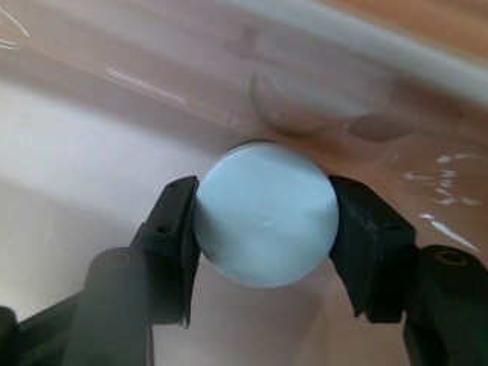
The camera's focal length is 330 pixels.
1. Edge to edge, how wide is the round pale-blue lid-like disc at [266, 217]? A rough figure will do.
about 4 cm
